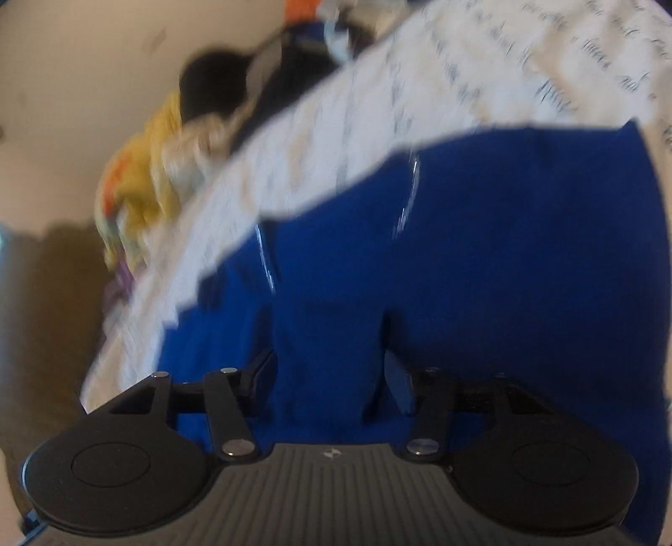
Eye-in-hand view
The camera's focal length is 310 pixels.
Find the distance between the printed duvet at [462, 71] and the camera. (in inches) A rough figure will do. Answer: 9
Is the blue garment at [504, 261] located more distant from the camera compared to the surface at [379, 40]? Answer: No
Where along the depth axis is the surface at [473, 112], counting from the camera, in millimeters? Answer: 199
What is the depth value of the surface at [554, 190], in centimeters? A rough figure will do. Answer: 13
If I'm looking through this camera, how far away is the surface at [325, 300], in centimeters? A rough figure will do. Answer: 21
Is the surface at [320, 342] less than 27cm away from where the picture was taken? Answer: Yes
